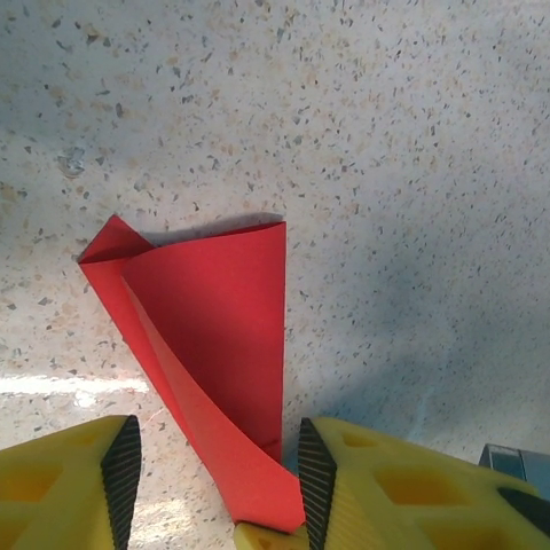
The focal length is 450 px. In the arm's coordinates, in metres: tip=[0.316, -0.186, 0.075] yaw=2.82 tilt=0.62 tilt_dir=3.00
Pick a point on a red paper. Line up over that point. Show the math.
Red paper: pixel (196, 306)
Going straight down, the gripper lands at: (103, 321)
Offset right in the image ≈ 0.032 m
Offset up in the image ≈ -0.002 m
Image right, in the arm's axes = (cos(yaw), sin(yaw)) = (cos(2.82), sin(2.82)) = (-0.949, 0.316)
Image up, in the arm's axes = (-sin(yaw), cos(yaw)) = (-0.316, -0.949)
Move = offset right × image right + offset up × image up = 0.032 × (-0.949, 0.316) + (-0.002) × (-0.316, -0.949) = (-0.030, 0.012) m
Target = tip + move = (0.316, -0.186) + (-0.030, 0.012) = (0.286, -0.174) m
Distance to move = √((-0.030)² + 0.012²) = 0.032 m
Already lined up (within 0.02 m)? 0.032 ≥ 0.02, so no
